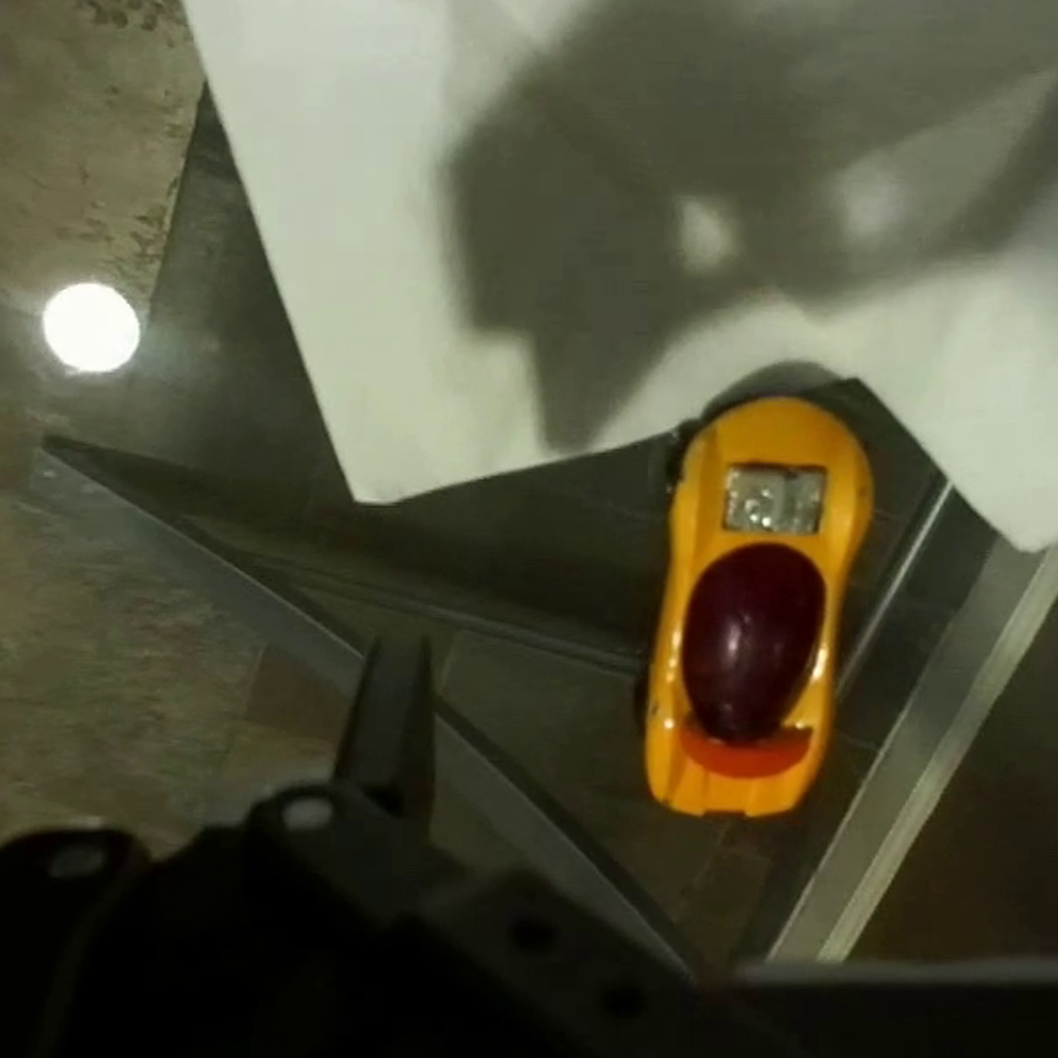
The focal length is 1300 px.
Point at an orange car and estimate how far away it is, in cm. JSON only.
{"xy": [774, 483], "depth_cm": 19.4}
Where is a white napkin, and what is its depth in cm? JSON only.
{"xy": [1010, 146], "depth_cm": 17.9}
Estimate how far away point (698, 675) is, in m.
0.205
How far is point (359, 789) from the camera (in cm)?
12.3
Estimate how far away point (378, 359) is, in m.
0.193
